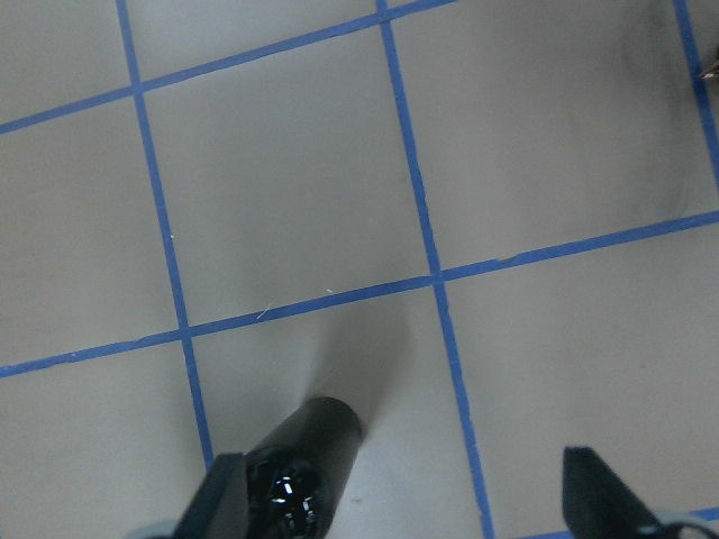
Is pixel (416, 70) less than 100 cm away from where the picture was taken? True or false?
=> true
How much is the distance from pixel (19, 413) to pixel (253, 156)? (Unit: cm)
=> ~34.8 cm
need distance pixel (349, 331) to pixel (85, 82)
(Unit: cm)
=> ~35.5 cm
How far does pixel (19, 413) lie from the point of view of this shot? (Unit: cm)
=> ~51.4 cm
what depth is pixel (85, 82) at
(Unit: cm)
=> ~50.6 cm
